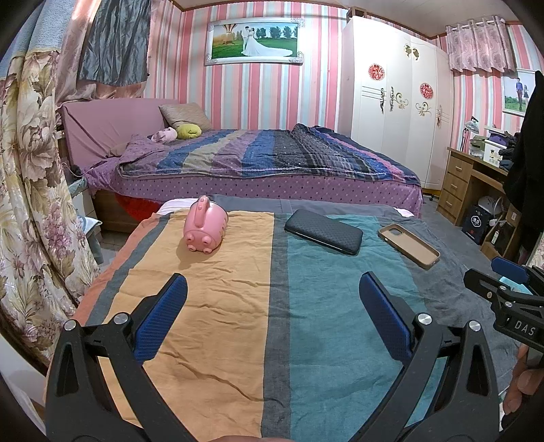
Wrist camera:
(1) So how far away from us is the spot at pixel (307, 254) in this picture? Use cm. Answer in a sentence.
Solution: Looking through the camera, the spot at pixel (307, 254) is about 36.6 centimeters away.
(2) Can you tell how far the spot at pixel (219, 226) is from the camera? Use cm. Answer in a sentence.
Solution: Seen from the camera, the spot at pixel (219, 226) lies at a depth of 35.6 centimeters.
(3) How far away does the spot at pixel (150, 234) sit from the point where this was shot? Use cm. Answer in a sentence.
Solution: From the viewpoint of this photo, the spot at pixel (150, 234) is 38.2 centimeters away.
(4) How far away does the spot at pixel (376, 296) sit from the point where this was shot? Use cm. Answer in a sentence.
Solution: The spot at pixel (376, 296) sits 8.9 centimeters from the camera.
